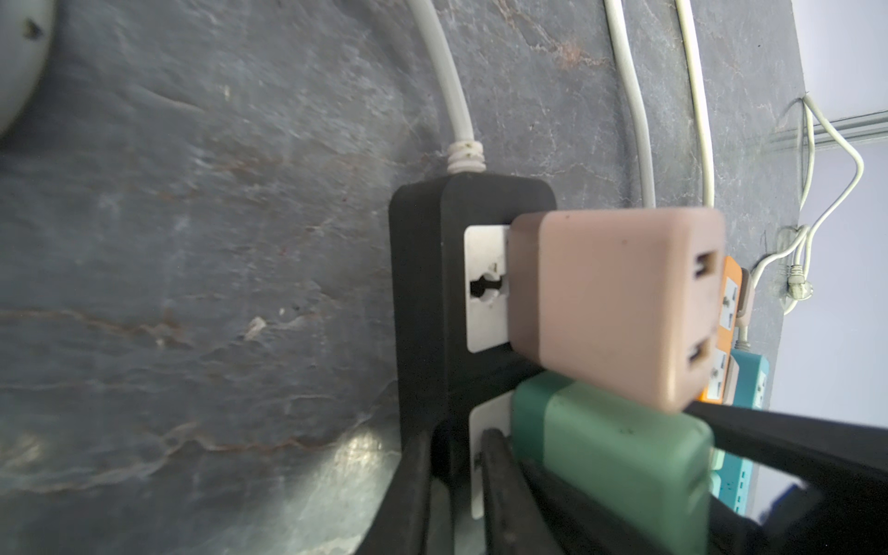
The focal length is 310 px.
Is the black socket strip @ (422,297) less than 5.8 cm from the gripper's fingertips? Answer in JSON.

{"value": true}

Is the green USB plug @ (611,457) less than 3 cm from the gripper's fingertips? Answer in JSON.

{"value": false}

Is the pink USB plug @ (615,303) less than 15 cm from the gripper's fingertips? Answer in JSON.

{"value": true}

